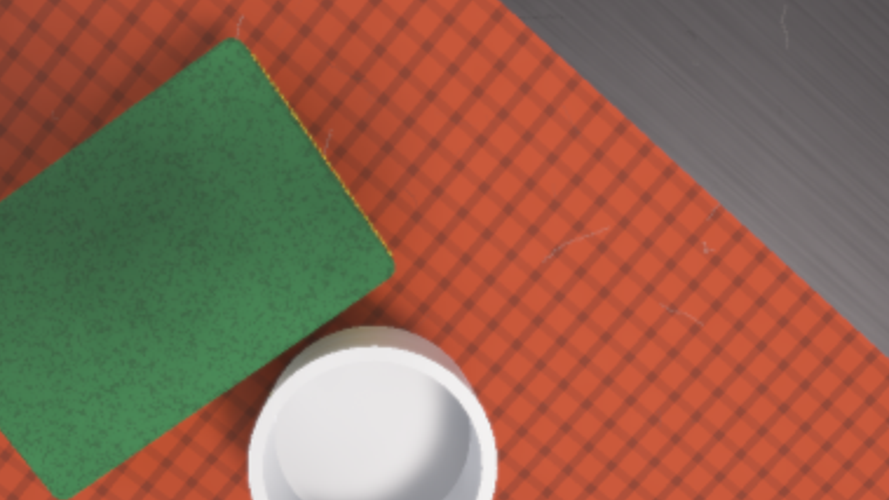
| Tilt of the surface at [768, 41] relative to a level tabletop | 0° |
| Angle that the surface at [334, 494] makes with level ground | 0° |
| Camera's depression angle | 83° |
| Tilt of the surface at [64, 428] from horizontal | 0° |
